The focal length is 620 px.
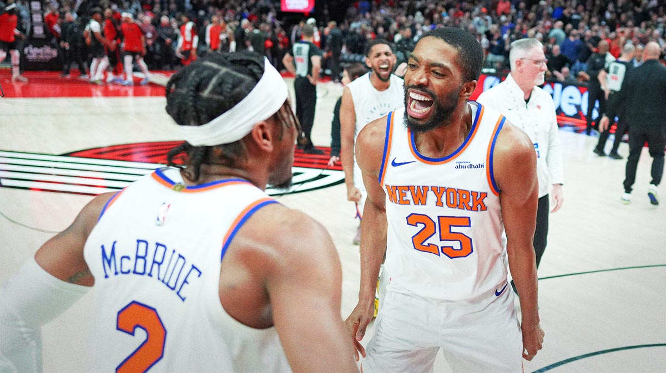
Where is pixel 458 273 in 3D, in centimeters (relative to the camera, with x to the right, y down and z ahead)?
(45, 31, 223)

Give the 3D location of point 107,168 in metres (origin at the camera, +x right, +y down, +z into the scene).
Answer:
(-2.70, -0.21, 7.41)

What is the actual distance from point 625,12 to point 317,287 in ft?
62.5

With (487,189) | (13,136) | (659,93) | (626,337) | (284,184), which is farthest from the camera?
(13,136)

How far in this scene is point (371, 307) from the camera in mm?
2414

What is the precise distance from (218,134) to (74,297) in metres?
0.57

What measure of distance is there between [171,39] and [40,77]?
5.01 meters

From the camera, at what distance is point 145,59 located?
2031cm

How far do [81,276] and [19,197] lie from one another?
534cm

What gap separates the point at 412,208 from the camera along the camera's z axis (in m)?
2.23

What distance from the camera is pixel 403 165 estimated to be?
2236 mm

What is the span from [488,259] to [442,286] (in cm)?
20

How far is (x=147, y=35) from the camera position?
19.1 meters

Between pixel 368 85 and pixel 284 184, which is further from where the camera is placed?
pixel 368 85

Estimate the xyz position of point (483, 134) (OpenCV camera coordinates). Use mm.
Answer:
(528, -184, 2180)

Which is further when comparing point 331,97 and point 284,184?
point 331,97

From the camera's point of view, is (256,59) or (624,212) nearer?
(256,59)

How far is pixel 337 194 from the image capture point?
679cm

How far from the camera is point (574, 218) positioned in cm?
633

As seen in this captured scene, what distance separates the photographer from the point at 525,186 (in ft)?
6.93

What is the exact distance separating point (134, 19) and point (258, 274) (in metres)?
20.0

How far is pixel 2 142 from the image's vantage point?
7.95m

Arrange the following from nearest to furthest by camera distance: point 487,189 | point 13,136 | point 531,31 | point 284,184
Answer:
point 284,184 < point 487,189 < point 13,136 < point 531,31
